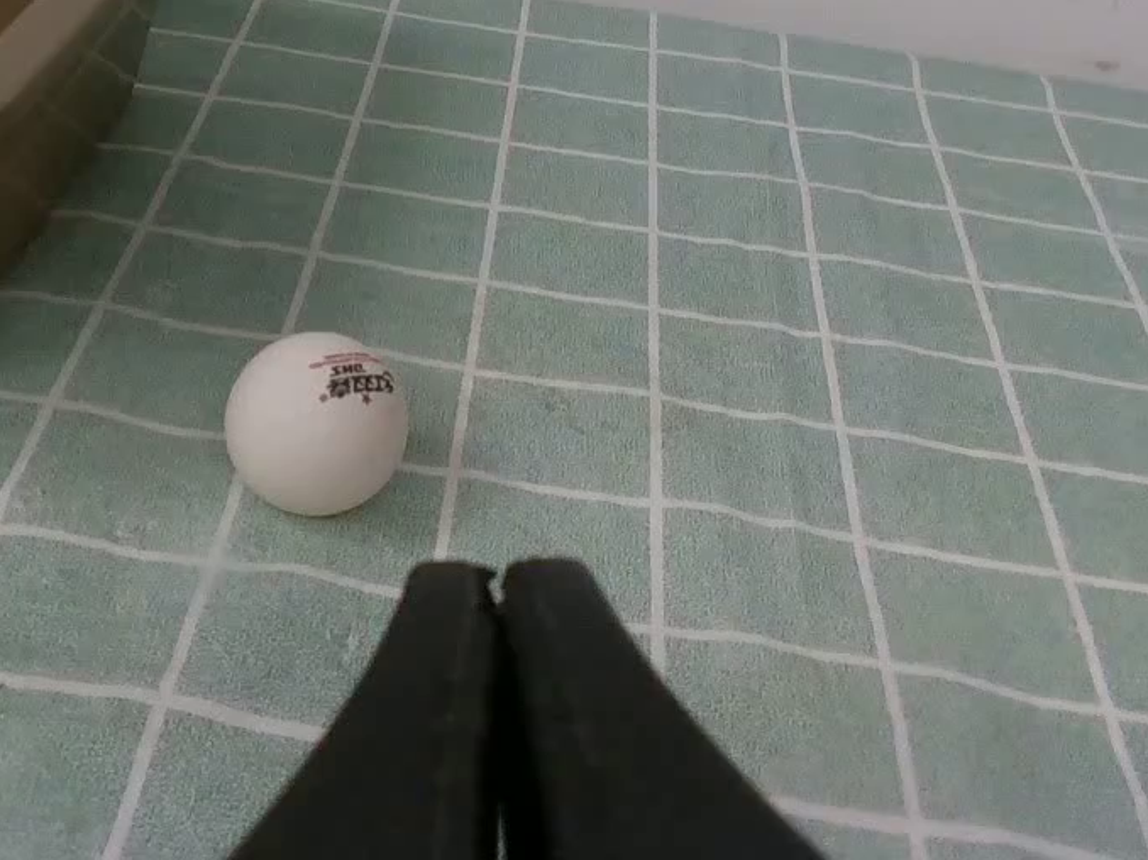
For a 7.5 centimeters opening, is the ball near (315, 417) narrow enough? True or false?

True

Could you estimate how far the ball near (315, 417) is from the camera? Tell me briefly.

The range from the camera to the ball near (315, 417) is 32.2 centimeters.

